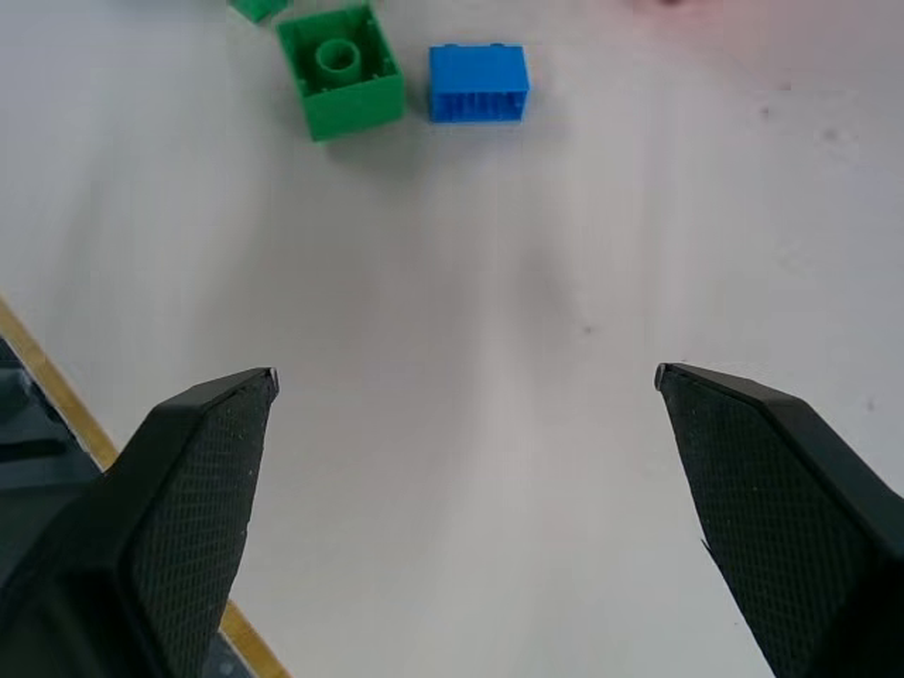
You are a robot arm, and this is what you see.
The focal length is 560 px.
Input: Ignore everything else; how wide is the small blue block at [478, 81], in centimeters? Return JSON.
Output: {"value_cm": 3.3}
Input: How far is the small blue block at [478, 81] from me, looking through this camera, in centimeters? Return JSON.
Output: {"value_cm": 18.9}
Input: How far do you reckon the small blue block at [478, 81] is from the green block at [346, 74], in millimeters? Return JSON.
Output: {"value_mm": 44}
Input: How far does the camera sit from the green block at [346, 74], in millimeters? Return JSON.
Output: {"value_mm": 187}
